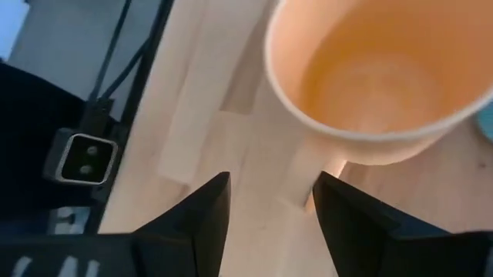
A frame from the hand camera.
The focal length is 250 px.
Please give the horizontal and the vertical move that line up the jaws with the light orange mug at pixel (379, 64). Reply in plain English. You point straight at the light orange mug at pixel (379, 64) after moving 7.4 cm right and 4.4 cm up.
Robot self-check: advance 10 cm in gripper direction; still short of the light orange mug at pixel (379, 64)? No
